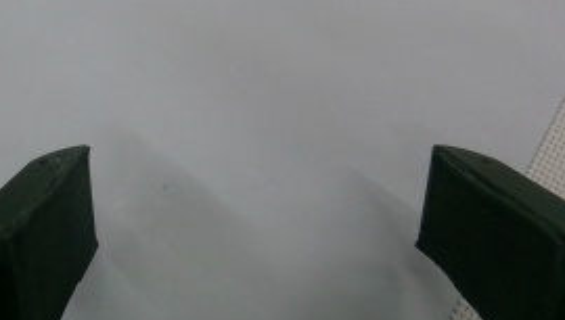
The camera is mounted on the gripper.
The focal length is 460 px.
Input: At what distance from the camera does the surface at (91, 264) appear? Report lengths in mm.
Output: 105 millimetres
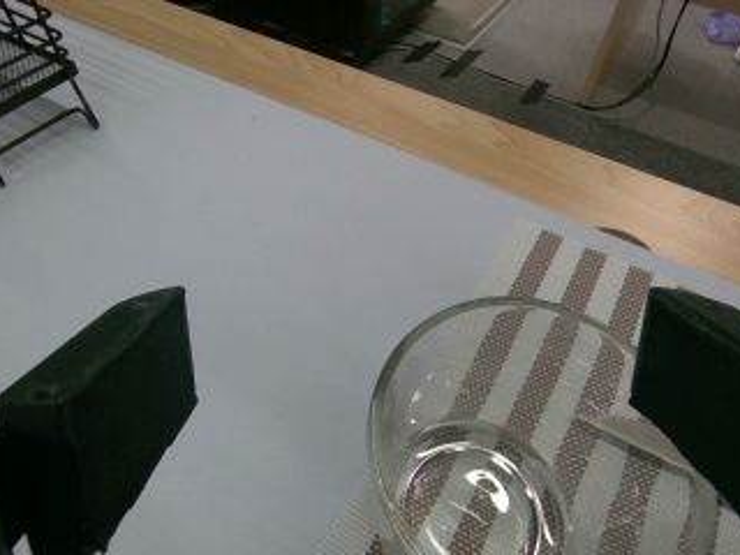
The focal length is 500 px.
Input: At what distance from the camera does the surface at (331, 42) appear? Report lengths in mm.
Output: 1442 millimetres
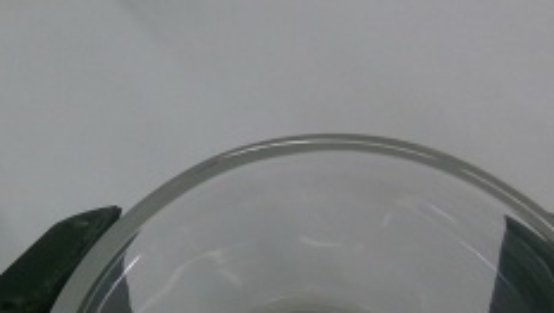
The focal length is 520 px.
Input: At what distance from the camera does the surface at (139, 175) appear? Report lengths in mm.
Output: 192 millimetres
